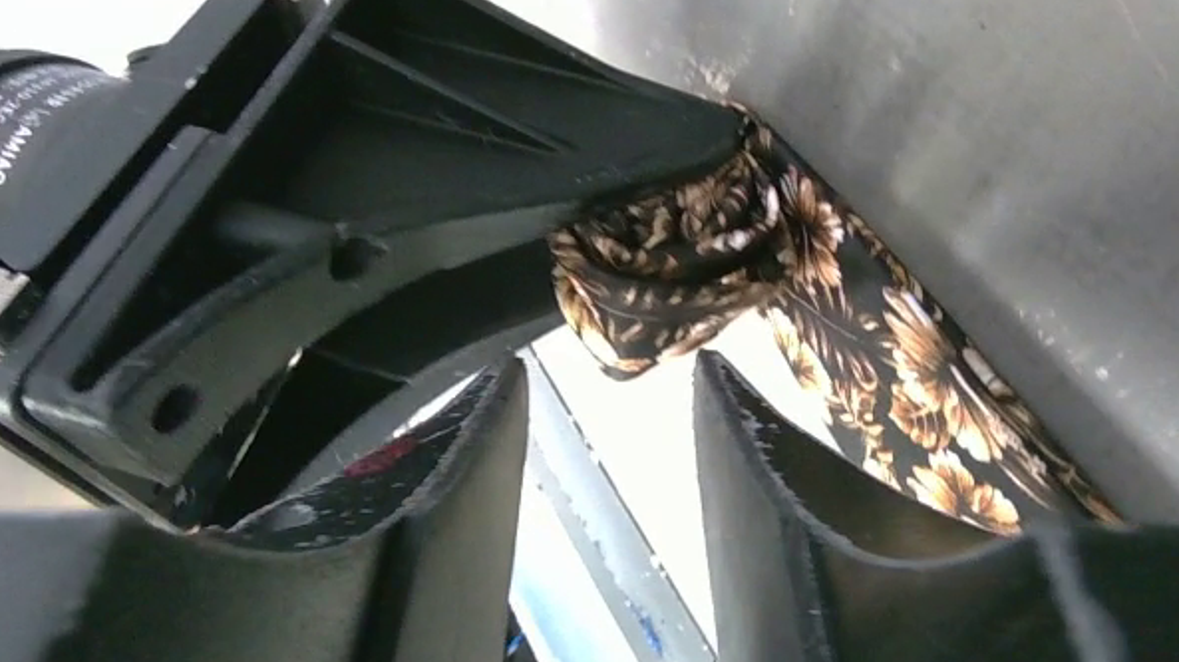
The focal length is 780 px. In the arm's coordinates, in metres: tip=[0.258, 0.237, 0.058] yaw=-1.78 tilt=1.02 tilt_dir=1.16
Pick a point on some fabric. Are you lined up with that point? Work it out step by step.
Fabric: at (659, 273)
Going straight down, the gripper lands at: (678, 335)
Error right in the picture ≈ -0.010 m
Error up in the picture ≈ 0.009 m
Picture right, in the arm's axes = (cos(yaw), sin(yaw)) = (cos(-1.78), sin(-1.78)) = (-0.208, -0.978)
Picture up, in the arm's axes = (-sin(yaw), cos(yaw)) = (0.978, -0.208)
Move = error right · picture right + error up · picture up = -0.010 · (-0.208, -0.978) + 0.009 · (0.978, -0.208) = (0.011, 0.008) m
Target = tip + move = (0.258, 0.237) + (0.011, 0.008) = (0.269, 0.245) m
Length of the move = √(0.011² + 0.008²) = 0.014 m
Lined up (within 0.02 m)? 0.014 < 0.02, so yes
